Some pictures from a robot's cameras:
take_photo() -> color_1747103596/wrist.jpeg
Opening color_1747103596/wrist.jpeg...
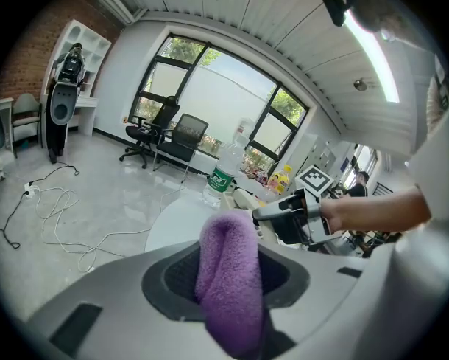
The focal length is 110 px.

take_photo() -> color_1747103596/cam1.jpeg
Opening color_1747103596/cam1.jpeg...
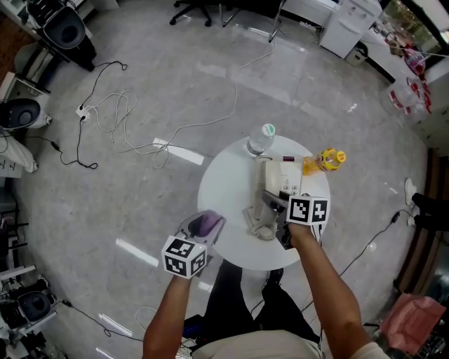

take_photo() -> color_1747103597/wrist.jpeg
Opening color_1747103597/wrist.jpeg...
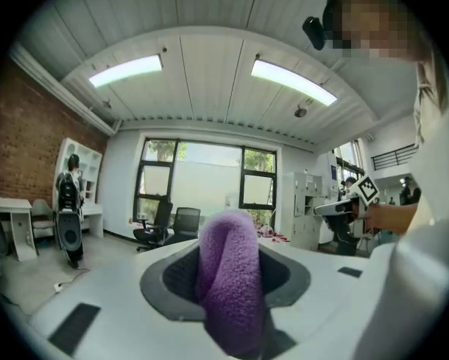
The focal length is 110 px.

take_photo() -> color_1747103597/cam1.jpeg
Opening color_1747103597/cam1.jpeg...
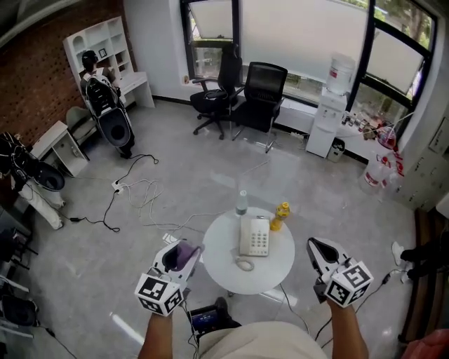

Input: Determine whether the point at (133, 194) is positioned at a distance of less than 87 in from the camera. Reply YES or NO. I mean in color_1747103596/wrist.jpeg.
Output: YES
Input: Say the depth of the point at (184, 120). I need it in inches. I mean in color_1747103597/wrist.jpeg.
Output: approx. 91.9 in
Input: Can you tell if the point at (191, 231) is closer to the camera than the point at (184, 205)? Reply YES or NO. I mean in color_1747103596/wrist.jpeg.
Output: YES
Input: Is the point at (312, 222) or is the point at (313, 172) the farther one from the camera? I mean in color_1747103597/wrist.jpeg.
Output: the point at (313, 172)
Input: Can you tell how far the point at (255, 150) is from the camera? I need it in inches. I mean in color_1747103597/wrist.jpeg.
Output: approx. 113.3 in
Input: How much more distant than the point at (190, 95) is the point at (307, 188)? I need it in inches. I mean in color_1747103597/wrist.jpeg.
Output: approx. 15.0 in
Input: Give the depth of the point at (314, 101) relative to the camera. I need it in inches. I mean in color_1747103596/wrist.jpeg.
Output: approx. 69.2 in
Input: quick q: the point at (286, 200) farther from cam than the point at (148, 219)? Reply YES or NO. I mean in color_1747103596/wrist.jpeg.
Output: NO
